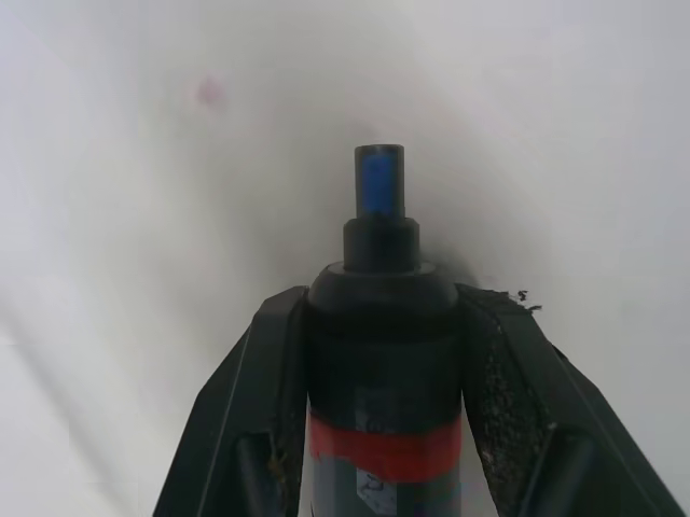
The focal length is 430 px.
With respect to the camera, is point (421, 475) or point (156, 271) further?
point (156, 271)

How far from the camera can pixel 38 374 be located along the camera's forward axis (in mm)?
156

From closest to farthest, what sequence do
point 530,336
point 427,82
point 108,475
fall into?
point 530,336
point 427,82
point 108,475

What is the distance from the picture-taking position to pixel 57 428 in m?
0.156

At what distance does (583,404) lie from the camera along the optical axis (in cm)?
6.2

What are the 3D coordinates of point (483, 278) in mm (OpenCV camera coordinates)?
(34, 4, 104)

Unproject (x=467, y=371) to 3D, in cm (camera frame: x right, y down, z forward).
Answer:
(2.5, 2.2, 8.6)

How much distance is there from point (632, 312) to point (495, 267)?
0.114 ft

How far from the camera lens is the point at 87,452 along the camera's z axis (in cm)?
15.3

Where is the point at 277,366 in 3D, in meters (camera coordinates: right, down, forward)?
(-0.011, 0.017, 0.068)

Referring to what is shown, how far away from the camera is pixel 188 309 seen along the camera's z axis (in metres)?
0.132

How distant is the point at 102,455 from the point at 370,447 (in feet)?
0.394

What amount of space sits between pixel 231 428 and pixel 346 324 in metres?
0.028

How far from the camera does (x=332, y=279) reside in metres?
0.086

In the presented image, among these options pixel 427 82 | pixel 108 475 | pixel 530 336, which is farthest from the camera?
pixel 108 475

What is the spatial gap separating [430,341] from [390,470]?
0.086 feet

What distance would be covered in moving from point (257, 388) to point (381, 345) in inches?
0.93

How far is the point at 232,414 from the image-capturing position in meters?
0.063

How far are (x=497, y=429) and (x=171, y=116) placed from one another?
121 millimetres

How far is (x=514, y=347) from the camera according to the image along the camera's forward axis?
6.8cm

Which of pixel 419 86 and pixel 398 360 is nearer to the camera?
pixel 398 360

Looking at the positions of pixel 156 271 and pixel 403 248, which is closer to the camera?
pixel 403 248

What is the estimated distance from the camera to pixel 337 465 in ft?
0.281
